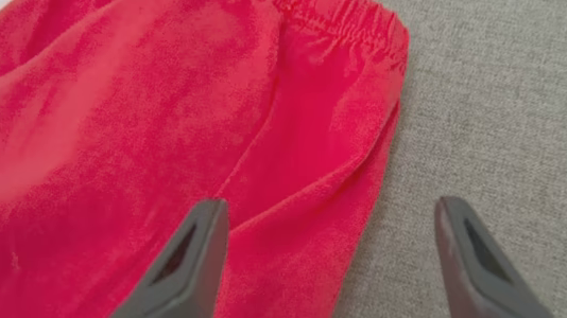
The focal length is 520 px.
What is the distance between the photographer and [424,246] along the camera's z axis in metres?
0.148

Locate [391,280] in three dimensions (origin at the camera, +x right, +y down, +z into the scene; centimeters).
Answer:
(3.1, 3.5, 14.7)

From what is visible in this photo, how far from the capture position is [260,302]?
0.136m

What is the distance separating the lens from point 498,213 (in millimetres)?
146

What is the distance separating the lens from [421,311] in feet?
0.461

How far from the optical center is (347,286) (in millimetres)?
150

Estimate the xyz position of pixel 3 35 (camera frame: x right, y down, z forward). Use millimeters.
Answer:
(-105, -47, 207)

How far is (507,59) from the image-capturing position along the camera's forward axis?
0.168m

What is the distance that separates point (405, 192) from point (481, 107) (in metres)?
0.038

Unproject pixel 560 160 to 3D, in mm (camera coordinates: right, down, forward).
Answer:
(83, 1, 147)

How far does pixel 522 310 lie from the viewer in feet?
0.245

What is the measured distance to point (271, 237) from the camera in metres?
0.144

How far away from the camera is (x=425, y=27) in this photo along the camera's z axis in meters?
0.183
